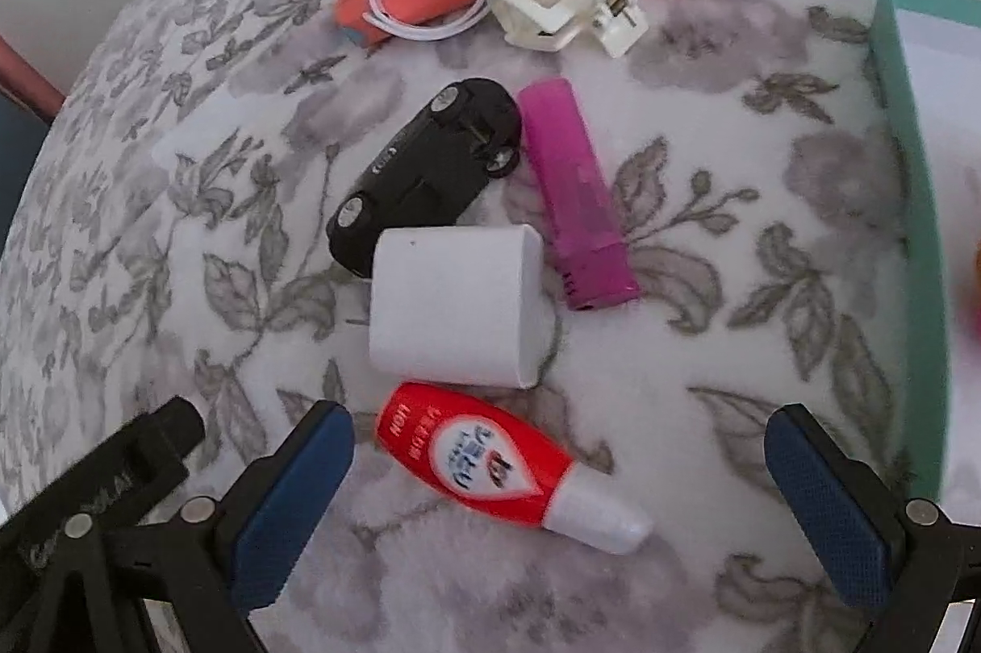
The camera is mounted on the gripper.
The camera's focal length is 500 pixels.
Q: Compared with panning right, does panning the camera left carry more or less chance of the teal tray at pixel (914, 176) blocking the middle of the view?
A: Less
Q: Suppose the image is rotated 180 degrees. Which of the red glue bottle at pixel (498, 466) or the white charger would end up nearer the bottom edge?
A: The white charger
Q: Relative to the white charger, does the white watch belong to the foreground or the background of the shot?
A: The background
